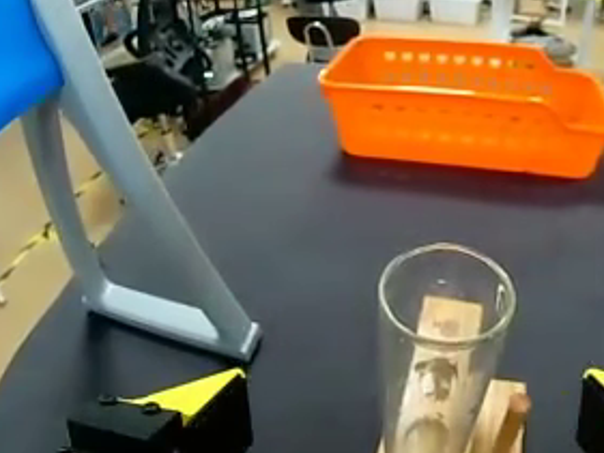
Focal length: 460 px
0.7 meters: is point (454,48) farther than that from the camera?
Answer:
No.
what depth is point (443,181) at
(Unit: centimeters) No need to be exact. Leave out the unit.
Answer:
42
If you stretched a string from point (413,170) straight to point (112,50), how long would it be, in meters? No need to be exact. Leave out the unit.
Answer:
4.56
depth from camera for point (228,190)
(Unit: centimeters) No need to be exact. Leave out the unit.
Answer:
46
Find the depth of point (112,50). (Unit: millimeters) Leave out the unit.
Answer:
4122
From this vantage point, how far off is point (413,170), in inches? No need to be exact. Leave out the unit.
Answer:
17
